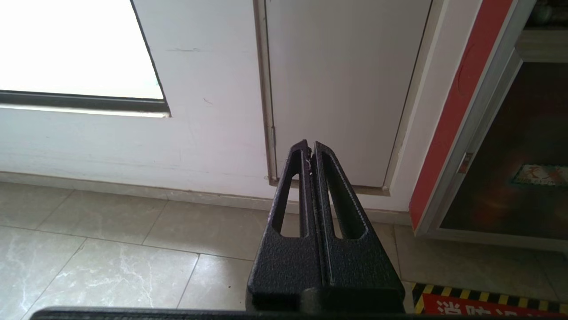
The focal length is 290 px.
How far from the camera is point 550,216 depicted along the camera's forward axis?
3.382 ft

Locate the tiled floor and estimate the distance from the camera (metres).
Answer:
(132, 248), 1.434 metres

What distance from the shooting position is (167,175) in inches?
60.02

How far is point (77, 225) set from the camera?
5.111ft

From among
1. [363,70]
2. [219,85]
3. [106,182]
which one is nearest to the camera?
[363,70]

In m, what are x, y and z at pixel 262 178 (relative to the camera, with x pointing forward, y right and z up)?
(1.415, -0.099, -0.080)

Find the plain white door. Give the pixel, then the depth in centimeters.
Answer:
[342,80], 105.6 centimeters

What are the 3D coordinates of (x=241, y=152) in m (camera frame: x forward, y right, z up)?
(1.324, -0.187, 0.043)

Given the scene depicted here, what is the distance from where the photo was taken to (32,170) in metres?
1.726

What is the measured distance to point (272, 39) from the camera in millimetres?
1003

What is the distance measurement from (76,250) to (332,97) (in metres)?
1.449

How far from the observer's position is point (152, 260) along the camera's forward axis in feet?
4.525

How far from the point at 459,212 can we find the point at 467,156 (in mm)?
283

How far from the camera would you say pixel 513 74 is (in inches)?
28.99

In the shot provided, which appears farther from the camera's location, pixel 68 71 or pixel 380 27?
pixel 68 71

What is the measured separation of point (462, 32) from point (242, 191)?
112.8cm

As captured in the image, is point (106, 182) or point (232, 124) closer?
point (232, 124)

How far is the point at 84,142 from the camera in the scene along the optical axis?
4.834 ft

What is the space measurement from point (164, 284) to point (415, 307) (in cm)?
106.8
